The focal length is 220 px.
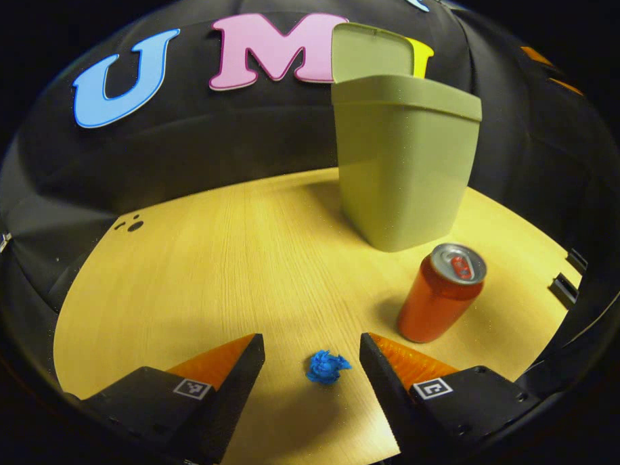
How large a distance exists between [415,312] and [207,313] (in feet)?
0.778

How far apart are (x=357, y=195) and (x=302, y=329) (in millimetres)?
250

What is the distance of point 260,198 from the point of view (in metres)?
0.511

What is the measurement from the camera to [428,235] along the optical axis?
1.055ft

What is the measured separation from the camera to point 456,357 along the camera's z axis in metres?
0.157

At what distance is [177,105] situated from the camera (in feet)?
1.131

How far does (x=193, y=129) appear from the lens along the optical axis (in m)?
0.410

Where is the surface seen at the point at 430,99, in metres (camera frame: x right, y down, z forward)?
(0.139, -0.177, 0.175)

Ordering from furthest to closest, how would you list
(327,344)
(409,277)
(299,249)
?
(299,249) → (409,277) → (327,344)

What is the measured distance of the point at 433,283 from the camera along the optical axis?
0.471 feet

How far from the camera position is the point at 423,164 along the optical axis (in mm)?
233

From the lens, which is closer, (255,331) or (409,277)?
(255,331)

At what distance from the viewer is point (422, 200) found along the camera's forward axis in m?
0.270

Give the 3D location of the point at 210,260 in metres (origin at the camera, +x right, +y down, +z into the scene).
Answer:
(-0.161, 0.050, 0.323)

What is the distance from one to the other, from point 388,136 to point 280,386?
1.078 feet

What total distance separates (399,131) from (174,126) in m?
0.478

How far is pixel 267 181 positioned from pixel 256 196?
0.108 metres

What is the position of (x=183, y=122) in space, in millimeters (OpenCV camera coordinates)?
(-294, -300, 384)

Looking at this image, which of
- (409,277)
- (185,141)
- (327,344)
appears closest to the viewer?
(327,344)

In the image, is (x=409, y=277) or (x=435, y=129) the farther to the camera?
(x=409, y=277)

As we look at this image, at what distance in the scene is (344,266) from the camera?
0.985ft

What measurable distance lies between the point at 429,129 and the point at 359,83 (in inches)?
4.55

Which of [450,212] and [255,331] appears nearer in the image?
[255,331]
